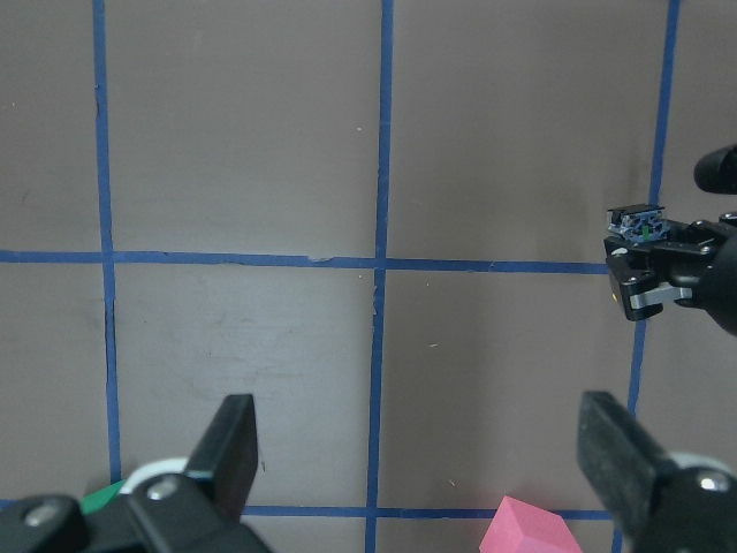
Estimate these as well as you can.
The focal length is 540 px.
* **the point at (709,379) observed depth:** 500mm
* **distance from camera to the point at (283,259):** 476mm
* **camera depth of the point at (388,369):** 492mm
